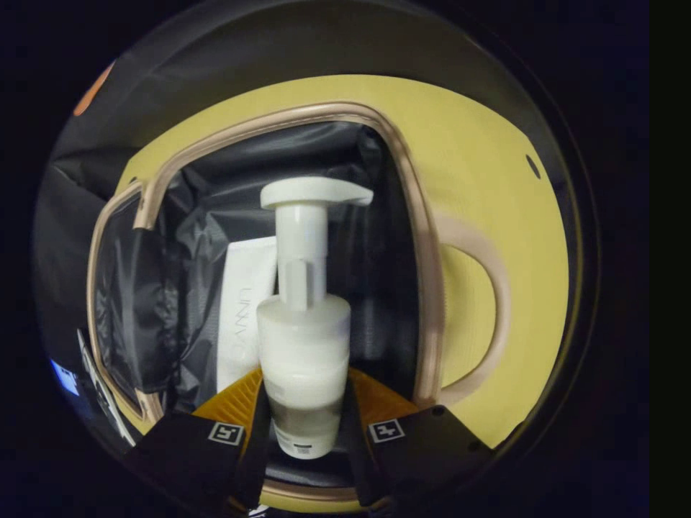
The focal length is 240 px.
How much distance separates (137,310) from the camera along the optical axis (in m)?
0.162

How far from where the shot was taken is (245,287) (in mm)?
201

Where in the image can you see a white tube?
[246,309]

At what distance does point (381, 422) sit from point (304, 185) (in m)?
0.117

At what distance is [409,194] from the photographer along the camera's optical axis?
0.135 meters

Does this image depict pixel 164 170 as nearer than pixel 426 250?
No

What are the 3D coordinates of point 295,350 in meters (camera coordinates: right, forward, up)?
(-0.021, 0.091, -0.046)

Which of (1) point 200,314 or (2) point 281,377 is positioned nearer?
(2) point 281,377

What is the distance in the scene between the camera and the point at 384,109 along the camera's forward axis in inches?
9.16

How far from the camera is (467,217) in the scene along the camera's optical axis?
0.198 meters

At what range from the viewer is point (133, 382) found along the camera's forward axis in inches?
5.06

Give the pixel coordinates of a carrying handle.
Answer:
(484, 309)

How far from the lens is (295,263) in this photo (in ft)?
0.292

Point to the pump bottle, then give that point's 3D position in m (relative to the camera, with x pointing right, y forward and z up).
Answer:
(304,360), at (-0.017, 0.091, -0.052)

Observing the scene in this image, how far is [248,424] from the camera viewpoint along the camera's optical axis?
68 mm

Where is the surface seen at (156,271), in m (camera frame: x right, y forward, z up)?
(-0.213, 0.193, -0.016)

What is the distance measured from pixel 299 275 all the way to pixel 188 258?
219 millimetres

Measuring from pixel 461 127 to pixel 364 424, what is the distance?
34.8 centimetres

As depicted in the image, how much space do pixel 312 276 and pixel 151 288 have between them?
222 mm
